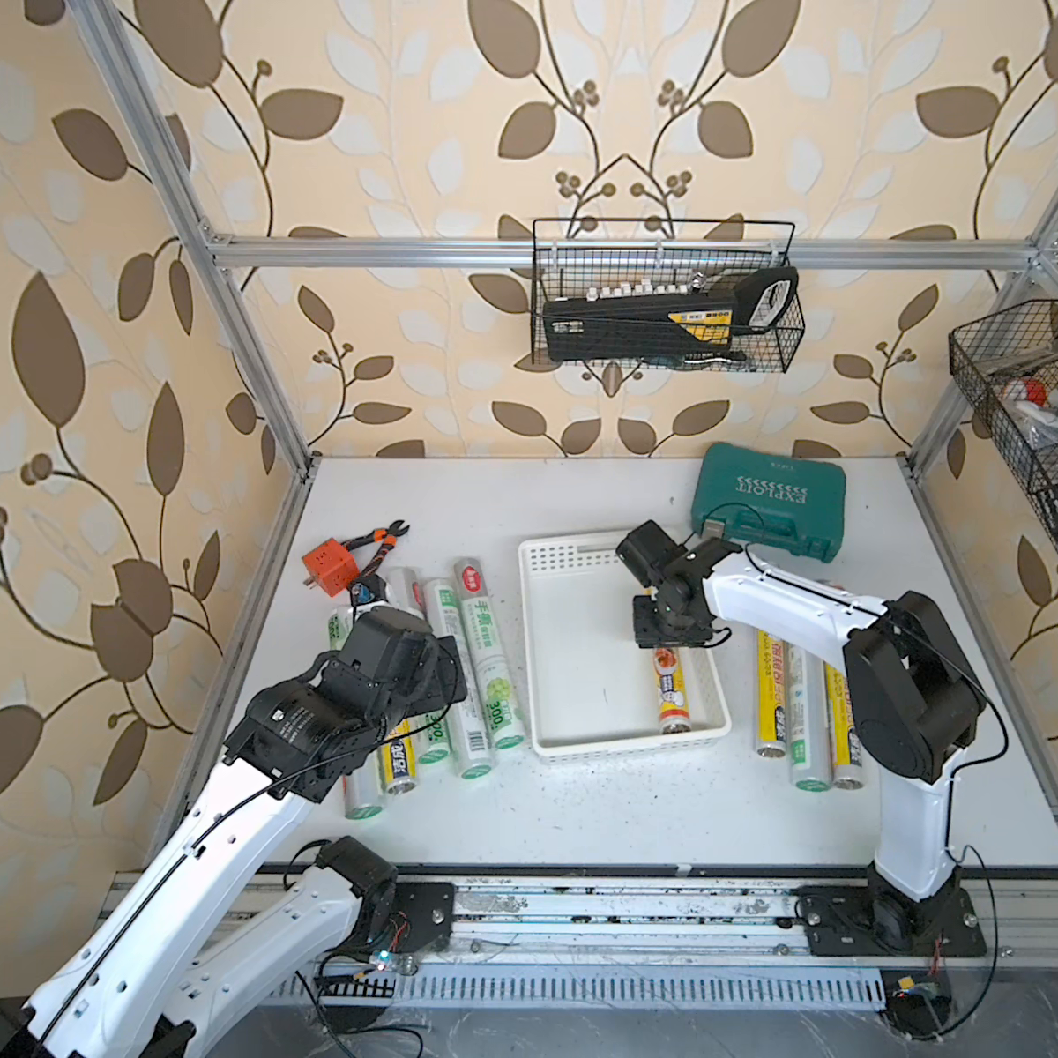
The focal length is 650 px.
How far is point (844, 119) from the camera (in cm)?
81.2
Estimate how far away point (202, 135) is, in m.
0.83
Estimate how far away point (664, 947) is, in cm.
74.2
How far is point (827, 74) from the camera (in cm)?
77.7
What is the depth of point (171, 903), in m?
0.41
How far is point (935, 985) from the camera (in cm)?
72.9
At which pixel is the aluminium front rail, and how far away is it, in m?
(602, 920), 0.764 m
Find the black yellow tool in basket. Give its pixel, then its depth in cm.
(693, 317), 82.4 cm
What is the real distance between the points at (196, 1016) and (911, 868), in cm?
61.9
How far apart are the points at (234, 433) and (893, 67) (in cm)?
105.3
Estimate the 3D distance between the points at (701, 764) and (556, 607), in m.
0.31
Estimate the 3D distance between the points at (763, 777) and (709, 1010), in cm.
27.4
